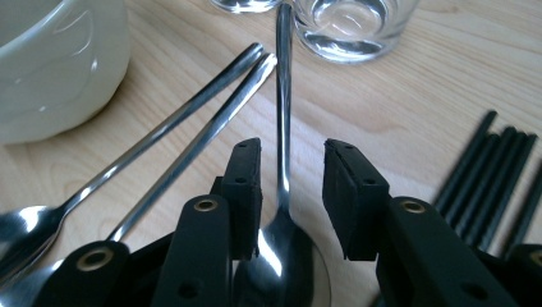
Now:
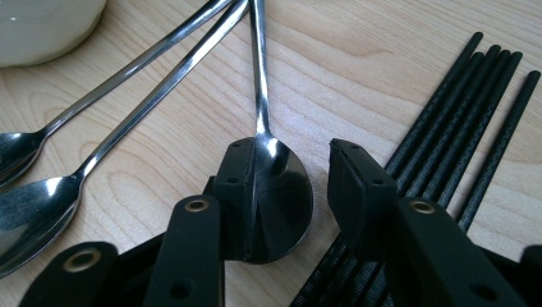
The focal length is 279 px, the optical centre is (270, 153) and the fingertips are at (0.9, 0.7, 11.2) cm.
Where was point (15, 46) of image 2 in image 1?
[41, 128]
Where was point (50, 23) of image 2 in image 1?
[74, 104]
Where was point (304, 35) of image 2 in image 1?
[319, 107]
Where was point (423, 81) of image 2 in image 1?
[438, 161]
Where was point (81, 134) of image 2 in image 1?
[99, 212]
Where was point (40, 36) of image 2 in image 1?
[64, 116]
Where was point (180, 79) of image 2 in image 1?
[197, 153]
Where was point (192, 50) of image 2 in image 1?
[209, 121]
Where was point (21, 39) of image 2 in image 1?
[46, 121]
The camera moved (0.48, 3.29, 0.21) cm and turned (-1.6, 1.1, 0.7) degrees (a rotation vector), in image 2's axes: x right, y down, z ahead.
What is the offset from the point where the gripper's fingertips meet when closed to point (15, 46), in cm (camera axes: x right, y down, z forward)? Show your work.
In image 1: (41, 128)
Lens distortion: small
Corrected for the turn = (41, 128) rotated by (1.6, -1.1, -0.7) degrees = (31, 123)
Shift in y = 123 - 46 = 77 px
Pixels from centre = 123 - 153 = -30 px
Depth = (focal length · move down - pixels from centre · move ahead) / shift = (279 · 3.29 - (-30) · 0.21) / 77 = (917.91 - (-6.3)) / 77 = 924.21 / 77 = 12.0 cm
Right of the camera = (x - centre x) · depth / focal length = (15 - 270) · 12.0 / 279 = -11.0 cm
Down from the camera = (y - centre y) · depth / focal length = (46 - 153) · 12.0 / 279 = -4.6 cm
From the fingertips = (right, down, depth) - fingertips = (-11.0, -4.6, 12.0) - (0.9, 0.7, 11.2) = (-11.9, -5.3, 0.8) cm
Would closing now pinch that exact spot? no
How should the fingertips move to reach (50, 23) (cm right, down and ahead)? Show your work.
In image 1: (74, 104)
Lens distortion: small
Corrected for the turn = (74, 104) rotated by (1.6, -1.1, -0.7) degrees = (64, 98)
Shift in y = 98 - 23 = 75 px
Pixels from centre = 98 - 153 = -55 px
Depth = (focal length · move down - pixels from centre · move ahead) / shift = (279 · 3.29 - (-55) · 0.21) / 75 = (917.91 - (-11.55)) / 75 = 929.46 / 75 = 12.4 cm
Right of the camera = (x - centre x) · depth / focal length = (50 - 270) · 12.4 / 279 = -9.8 cm
Down from the camera = (y - centre y) · depth / focal length = (23 - 153) · 12.4 / 279 = -5.8 cm
From the fingertips = (right, down, depth) - fingertips = (-9.8, -5.8, 12.4) - (0.9, 0.7, 11.2) = (-10.7, -6.5, 1.2) cm
Would closing now pinch that exact spot? no
